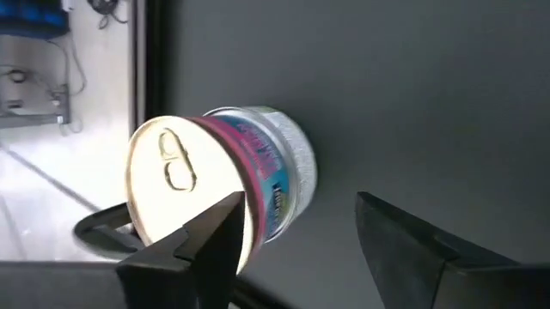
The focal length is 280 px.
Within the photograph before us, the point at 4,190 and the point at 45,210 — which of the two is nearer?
the point at 45,210

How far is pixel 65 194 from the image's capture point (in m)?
2.11

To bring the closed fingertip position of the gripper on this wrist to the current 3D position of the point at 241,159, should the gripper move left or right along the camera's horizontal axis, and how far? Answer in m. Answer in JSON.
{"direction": "left", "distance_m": 0.025}

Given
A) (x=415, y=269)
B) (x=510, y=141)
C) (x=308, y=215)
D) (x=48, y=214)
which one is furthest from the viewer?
(x=48, y=214)

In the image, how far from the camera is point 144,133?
135mm

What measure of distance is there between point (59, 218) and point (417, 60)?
284.1cm

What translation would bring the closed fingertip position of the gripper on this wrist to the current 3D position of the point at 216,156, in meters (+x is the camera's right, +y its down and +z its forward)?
(-0.035, -0.019, 0.008)

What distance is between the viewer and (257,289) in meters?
0.23

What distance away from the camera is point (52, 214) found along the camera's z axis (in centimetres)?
228.2

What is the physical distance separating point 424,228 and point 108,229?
0.960 feet

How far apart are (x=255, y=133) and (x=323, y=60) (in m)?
0.07

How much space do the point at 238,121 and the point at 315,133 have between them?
0.189 feet

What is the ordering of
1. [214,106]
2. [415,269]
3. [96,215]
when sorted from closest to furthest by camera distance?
[415,269], [214,106], [96,215]

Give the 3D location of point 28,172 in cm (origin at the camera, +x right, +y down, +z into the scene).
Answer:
(-212.5, 12.7, 235.4)

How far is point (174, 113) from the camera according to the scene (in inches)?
9.22

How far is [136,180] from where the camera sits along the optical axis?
14.7cm

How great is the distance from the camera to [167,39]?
0.22 meters

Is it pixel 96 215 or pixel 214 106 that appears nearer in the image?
pixel 214 106

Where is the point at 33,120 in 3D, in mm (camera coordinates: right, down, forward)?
(-1768, -266, 1994)

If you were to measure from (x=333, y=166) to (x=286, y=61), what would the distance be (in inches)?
2.85

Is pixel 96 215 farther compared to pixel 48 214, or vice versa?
pixel 48 214

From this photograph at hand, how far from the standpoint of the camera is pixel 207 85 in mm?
210

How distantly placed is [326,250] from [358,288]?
0.03m

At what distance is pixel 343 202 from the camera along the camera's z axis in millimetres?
173

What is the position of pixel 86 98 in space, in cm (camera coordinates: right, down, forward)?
(-120.3, -37.2, 173.8)

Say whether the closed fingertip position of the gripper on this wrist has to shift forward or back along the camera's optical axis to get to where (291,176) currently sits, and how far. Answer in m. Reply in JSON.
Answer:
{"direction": "forward", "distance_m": 0.035}

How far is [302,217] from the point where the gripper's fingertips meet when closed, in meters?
0.08
